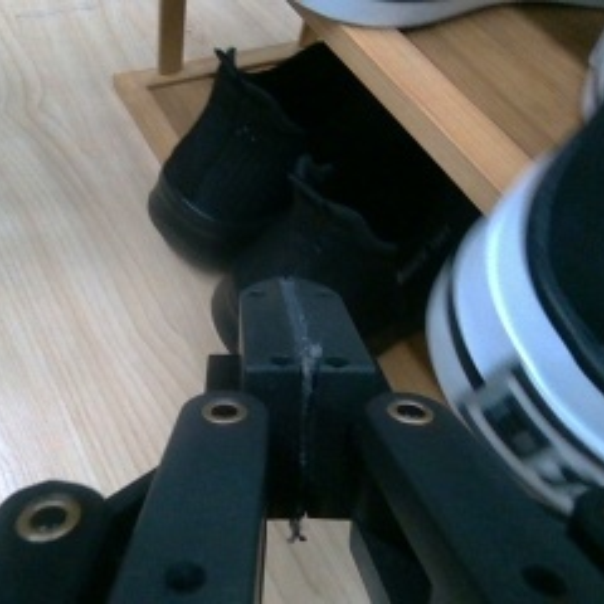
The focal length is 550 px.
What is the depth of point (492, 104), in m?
0.181
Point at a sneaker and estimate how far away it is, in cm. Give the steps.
Pixel: (222, 192)
Edge pixels: (171, 243), (311, 47)
Apparent size = √((311 − 171)² + (243 − 47)²) = 241 px
Actual size ≈ 14.1 cm
Depth = focal length × actual size ÷ apparent size = 550 × 14.1 ÷ 241 = 32.2 cm
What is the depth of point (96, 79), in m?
0.443
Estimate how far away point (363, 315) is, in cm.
27.0
